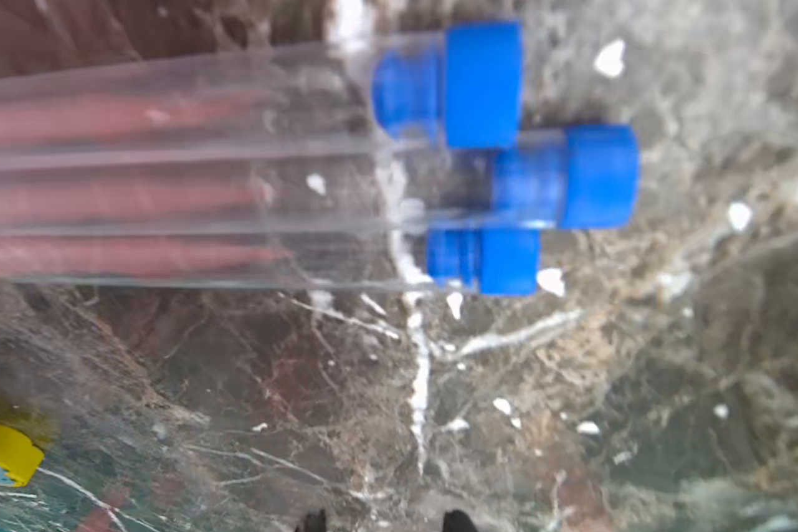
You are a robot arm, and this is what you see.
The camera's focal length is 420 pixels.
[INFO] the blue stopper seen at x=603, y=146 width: 0.010 meters
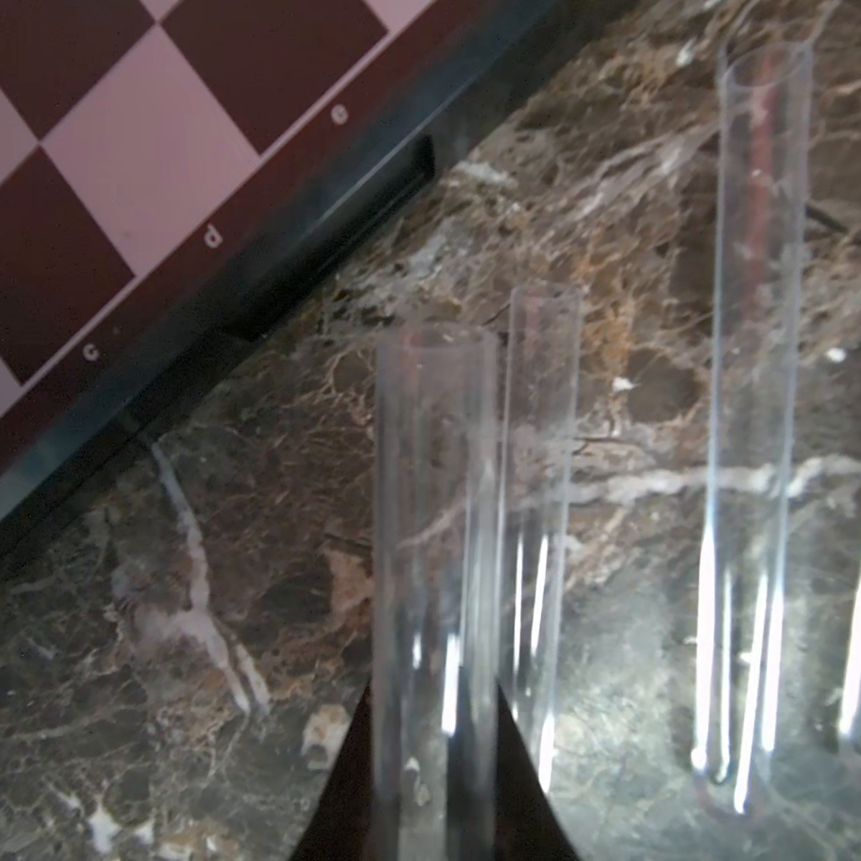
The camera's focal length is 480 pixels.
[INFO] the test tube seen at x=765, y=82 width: 0.018 meters
